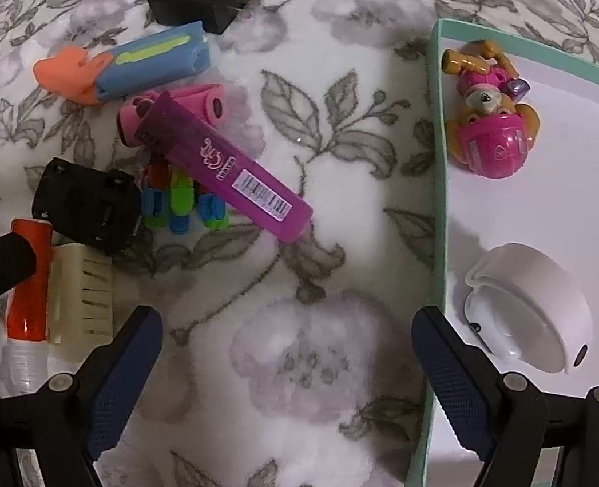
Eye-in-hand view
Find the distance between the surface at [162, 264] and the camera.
I'd say 15.5 centimeters.
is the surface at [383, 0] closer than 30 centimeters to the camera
Yes
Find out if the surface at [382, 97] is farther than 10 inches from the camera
No
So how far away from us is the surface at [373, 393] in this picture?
Estimated at 14.0 centimeters.
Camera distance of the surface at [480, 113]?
About 13.2 centimeters from the camera.
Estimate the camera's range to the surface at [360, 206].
About 15.8 centimeters.
